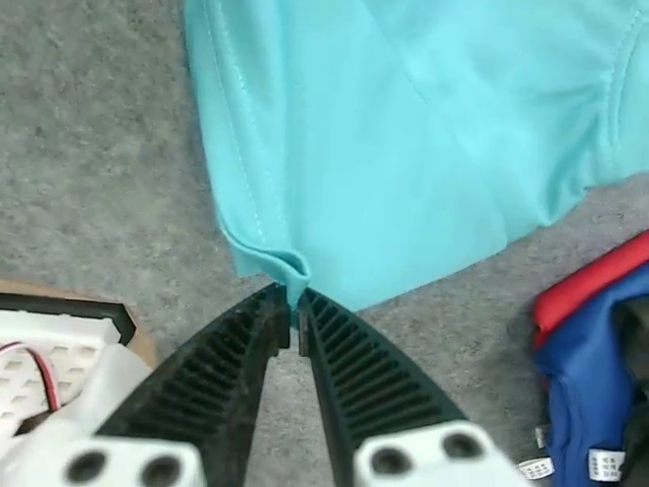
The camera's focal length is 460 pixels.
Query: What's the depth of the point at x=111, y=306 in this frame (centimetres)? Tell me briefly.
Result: Its depth is about 18.3 centimeters.
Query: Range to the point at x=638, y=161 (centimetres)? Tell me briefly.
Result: Looks like 19.5 centimeters.
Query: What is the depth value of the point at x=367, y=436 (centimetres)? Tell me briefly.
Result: It's about 8.2 centimeters away.
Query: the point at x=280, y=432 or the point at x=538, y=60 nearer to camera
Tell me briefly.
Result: Closer: the point at x=538, y=60
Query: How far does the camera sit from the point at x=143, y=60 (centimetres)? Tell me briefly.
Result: About 15.9 centimeters from the camera.
